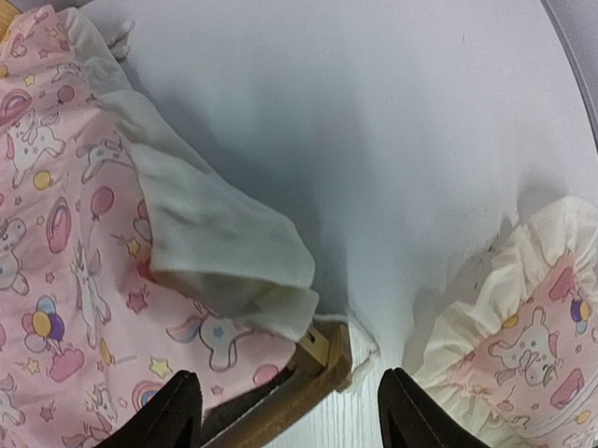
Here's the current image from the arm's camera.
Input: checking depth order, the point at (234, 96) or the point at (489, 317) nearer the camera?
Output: It looks like the point at (489, 317) is nearer.
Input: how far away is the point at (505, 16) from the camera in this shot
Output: Maybe 0.251 meters.
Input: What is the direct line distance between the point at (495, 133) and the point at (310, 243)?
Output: Around 0.197 meters, point to point.
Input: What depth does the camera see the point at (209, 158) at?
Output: Maybe 0.280 meters.
